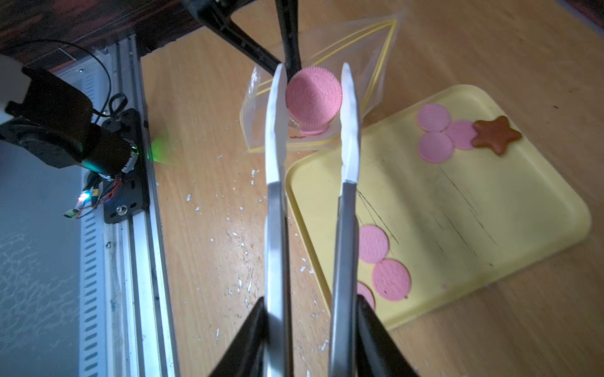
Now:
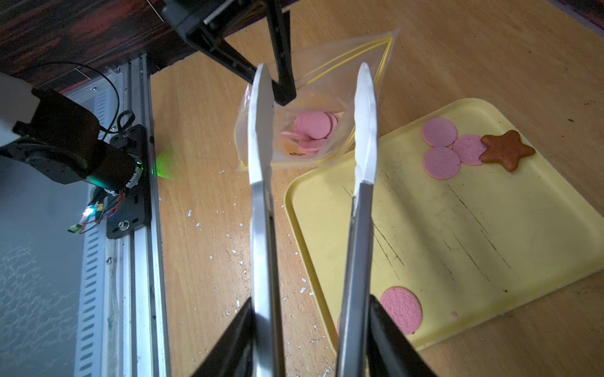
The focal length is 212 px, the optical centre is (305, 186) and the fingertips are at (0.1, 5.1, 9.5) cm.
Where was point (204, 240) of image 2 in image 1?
[204, 223]
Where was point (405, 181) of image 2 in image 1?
[400, 165]
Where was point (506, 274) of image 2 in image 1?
[492, 250]
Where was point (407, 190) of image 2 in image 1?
[402, 174]
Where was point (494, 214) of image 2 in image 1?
[482, 195]
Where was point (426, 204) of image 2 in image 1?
[420, 187]
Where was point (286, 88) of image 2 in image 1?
[293, 69]
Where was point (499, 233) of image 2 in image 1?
[486, 213]
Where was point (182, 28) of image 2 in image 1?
[194, 5]
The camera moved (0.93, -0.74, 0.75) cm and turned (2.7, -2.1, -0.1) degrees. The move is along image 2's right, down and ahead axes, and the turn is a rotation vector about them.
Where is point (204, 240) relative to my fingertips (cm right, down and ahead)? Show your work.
Match in image 1: (204, 223)
Lens distortion: small
Corrected for the turn = (204, 223) rotated by (-2.7, 2.1, 0.1) degrees = (212, 233)
Shift in x = 212 - 204 = 8 px, too small to triangulate
Estimated depth ~ 30.8 cm
Right of the camera ~ -14.7 cm
Down from the camera ~ 7.3 cm
Offset = (right, down, depth) - fingertips = (-14.7, 7.3, 30.8) - (0.1, 5.1, 9.5) = (-14.8, 2.2, 21.3) cm
Would the fingertips close on that exact spot? no
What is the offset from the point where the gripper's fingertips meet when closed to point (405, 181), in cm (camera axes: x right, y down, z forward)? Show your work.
Match in image 1: (400, 165)
Lens distortion: small
Corrected for the turn = (400, 165) rotated by (-2.7, 2.1, 0.1) degrees = (409, 175)
Shift in y = 175 - 181 = -6 px, too small to triangulate
Estimated depth ~ 27.7 cm
Right of the camera = (x - centre x) * depth / focal length = (405 - 305) * 27.7 / 212 = 13.1 cm
Down from the camera = (y - centre y) * depth / focal length = (181 - 186) * 27.7 / 212 = -0.7 cm
Offset = (right, down, depth) - fingertips = (13.1, -0.7, 27.7) - (0.1, 5.1, 9.5) = (13.0, -5.8, 18.2) cm
Would the fingertips close on that exact spot? no
